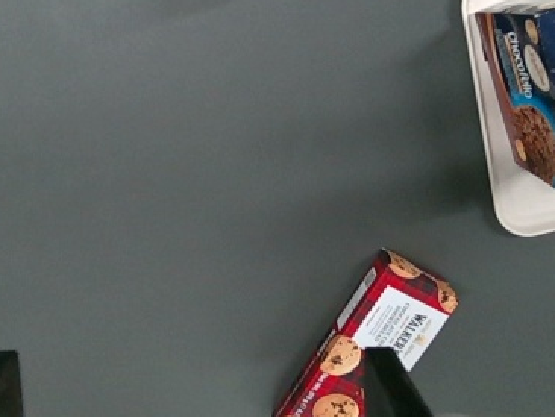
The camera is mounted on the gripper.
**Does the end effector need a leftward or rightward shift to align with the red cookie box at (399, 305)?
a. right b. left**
a. right

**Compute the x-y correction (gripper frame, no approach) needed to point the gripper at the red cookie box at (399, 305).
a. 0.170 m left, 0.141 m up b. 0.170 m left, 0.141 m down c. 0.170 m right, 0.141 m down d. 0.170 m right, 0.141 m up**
c. 0.170 m right, 0.141 m down

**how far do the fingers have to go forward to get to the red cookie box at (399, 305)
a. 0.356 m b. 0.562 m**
a. 0.356 m

